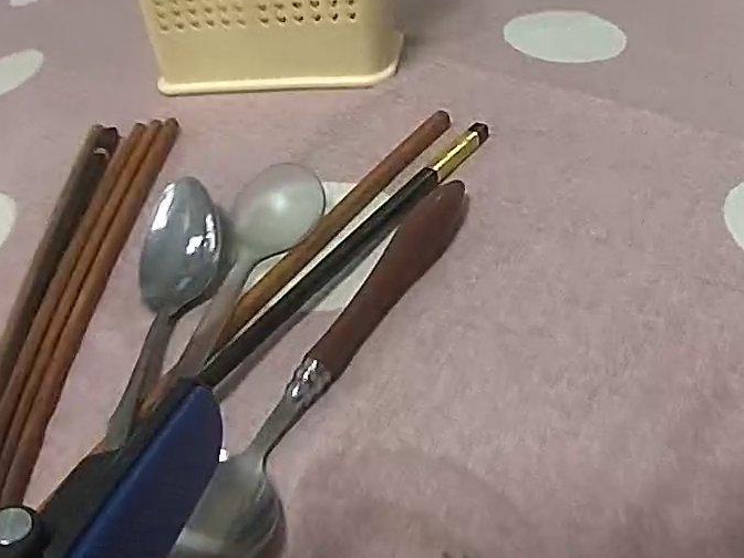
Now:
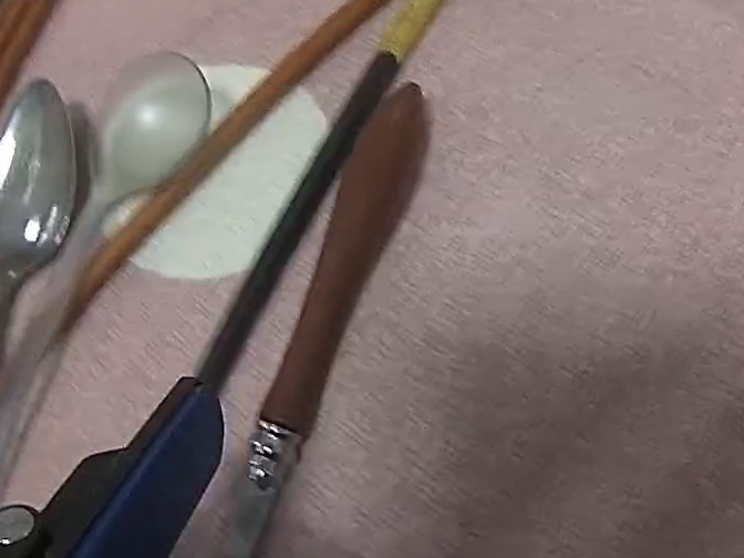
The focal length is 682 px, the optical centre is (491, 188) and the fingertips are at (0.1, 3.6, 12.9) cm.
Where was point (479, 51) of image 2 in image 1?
[510, 163]
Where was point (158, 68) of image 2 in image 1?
[282, 174]
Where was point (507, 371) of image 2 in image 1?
[556, 342]
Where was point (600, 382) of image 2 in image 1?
[623, 343]
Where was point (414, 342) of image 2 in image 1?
[487, 331]
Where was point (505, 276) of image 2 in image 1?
[546, 288]
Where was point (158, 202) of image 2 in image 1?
[291, 261]
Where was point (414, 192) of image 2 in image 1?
[474, 246]
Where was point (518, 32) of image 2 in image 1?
[536, 149]
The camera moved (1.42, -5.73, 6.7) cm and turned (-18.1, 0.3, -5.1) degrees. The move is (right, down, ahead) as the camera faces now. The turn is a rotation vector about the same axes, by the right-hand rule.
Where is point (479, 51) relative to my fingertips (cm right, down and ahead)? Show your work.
In image 1: (510, 163)
Lens distortion: small
Corrected for the turn = (510, 163) rotated by (18.1, -0.3, 5.1) degrees = (520, -61)
Parallax in y = -61 − 51 = -112 px
Pixels from centre = -61 − 188 = -249 px
Depth = (focal length × move down − pixels from centre × move ahead) / parallax = (682 × (-5.73) − (-249) × 6.7) / (-112) = (-3907.86 − (-1668.3)) / (-112) = -2239.56 / (-112) = 20.0 cm
Right of the camera = (x − centre x) × depth / focal length = (479 − 491) × 20.0 / 682 = -0.4 cm
Down from the camera = (y − centre y) × depth / focal length = (51 − 188) × 20.0 / 682 = -4.0 cm
From the fingertips = (right, down, depth) − fingertips = (-0.4, -4.0, 20.0) − (0.1, 3.6, 12.9) = (-0.5, -7.6, 7.1) cm
Between the fingers? no
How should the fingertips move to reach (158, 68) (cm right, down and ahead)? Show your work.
In image 1: (282, 174)
Lens distortion: too large to triangulate
Depth ≈ 16.6 cm
Right of the camera ≈ -9.0 cm
Down from the camera ≈ -3.2 cm
From the fingertips = (right, down, depth) − fingertips = (-9.0, -3.2, 16.6) − (0.1, 3.6, 12.9) = (-9.1, -6.8, 3.7) cm
Between the fingers? no
